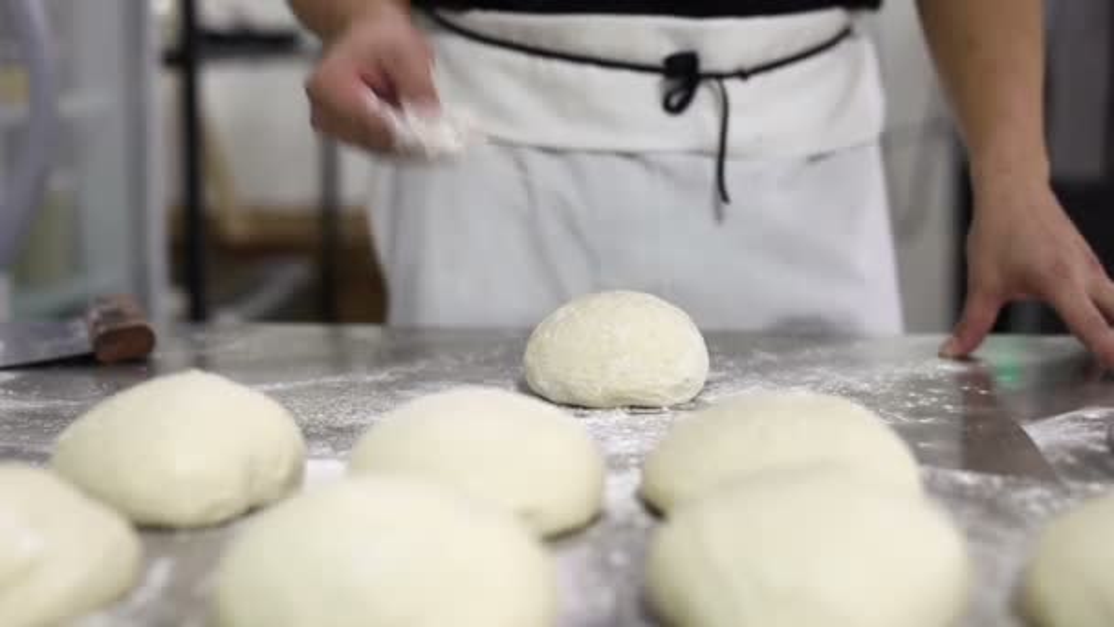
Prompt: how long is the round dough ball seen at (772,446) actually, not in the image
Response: 0.5 feet

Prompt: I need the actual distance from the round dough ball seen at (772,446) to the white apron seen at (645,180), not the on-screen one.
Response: 1.5 feet

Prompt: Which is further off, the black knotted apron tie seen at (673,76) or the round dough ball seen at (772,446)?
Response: the black knotted apron tie

